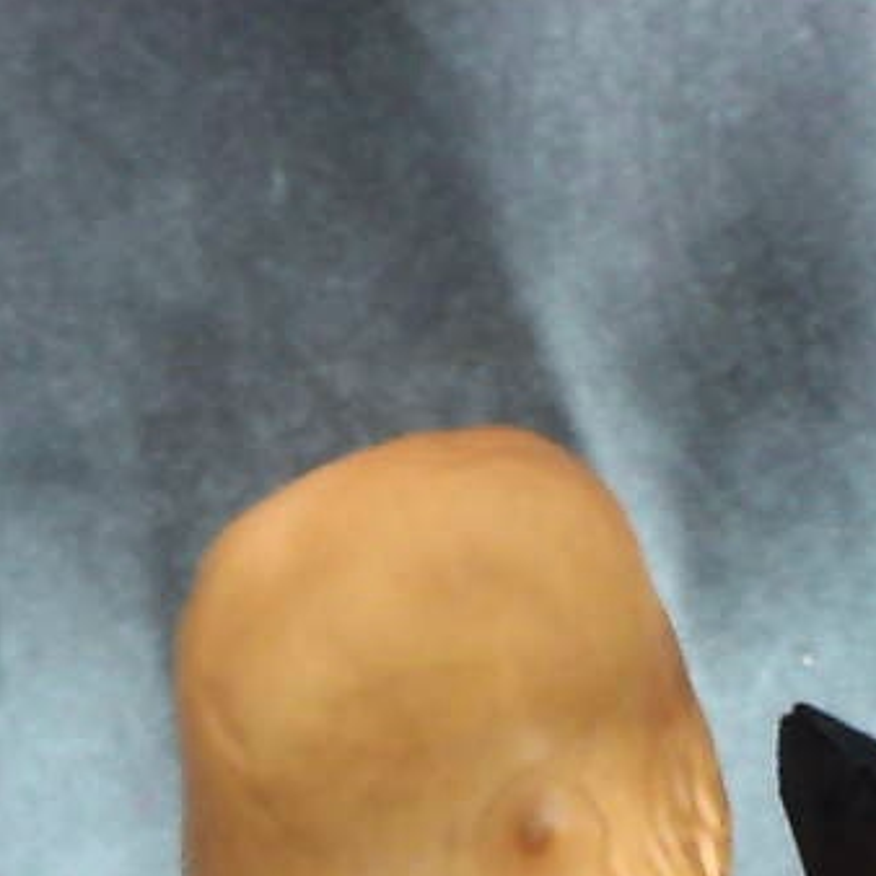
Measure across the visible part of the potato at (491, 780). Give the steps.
Actual size ≈ 5.0 cm
Endpoints: (185, 780), (719, 780)
Size in the image = 719 - 185 = 534 px
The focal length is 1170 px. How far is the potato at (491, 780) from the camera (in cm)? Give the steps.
Distance from the camera = focal length * actual size / size in the image = 1170 * 5.0 / 534 = 11.0 cm
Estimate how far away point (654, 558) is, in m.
0.16
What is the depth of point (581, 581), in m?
0.10
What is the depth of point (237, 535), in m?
0.11
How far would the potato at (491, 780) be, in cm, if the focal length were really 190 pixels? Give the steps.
Distance from the camera = focal length * actual size / size in the image = 190 * 5.0 / 534 = 1.8 cm
